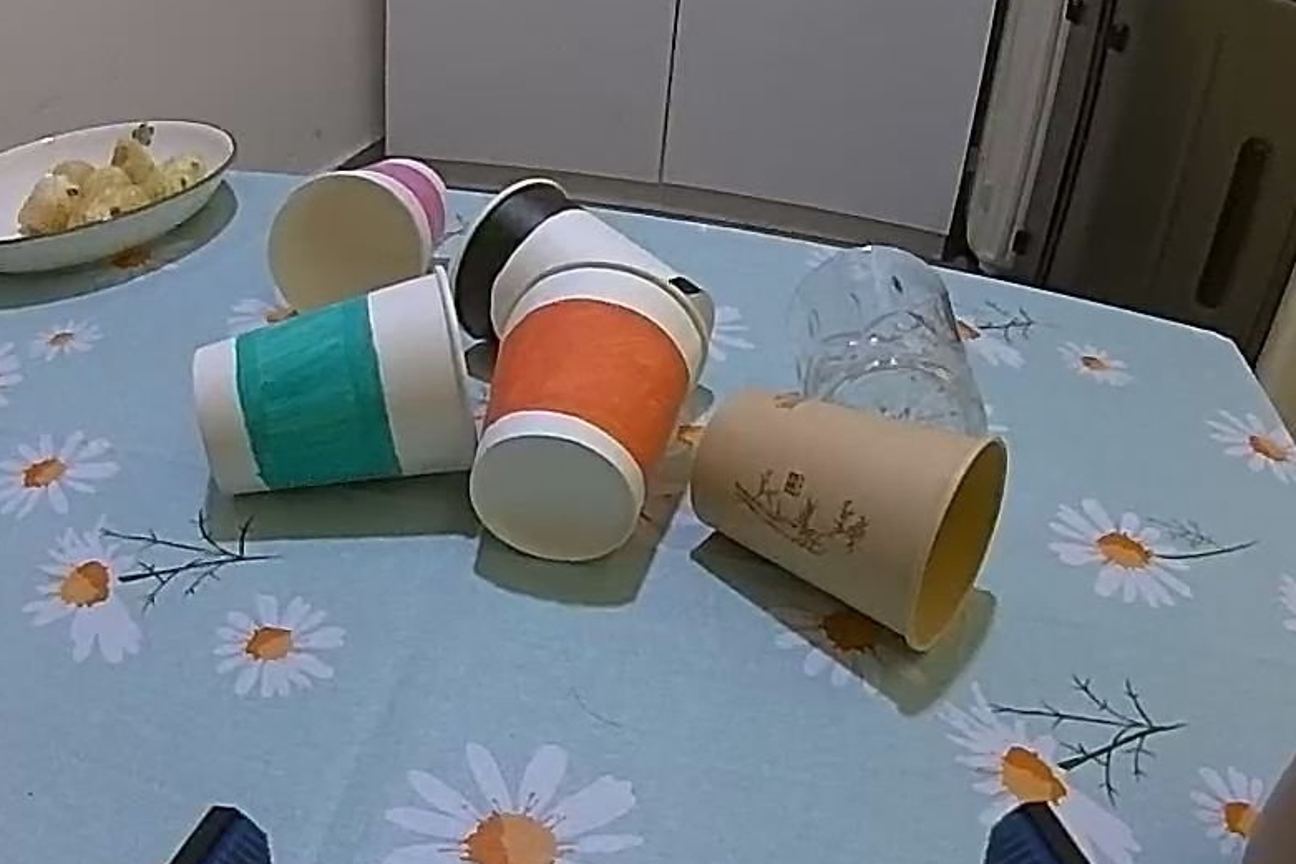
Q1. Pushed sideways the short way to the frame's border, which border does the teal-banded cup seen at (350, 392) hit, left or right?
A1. left

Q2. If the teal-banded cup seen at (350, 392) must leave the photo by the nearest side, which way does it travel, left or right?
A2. left

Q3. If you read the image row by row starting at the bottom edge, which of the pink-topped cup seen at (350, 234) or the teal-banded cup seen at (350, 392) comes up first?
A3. the teal-banded cup

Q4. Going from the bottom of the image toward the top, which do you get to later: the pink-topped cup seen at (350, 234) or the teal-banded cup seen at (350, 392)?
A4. the pink-topped cup

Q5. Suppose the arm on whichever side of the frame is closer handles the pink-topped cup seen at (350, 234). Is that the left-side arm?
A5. yes

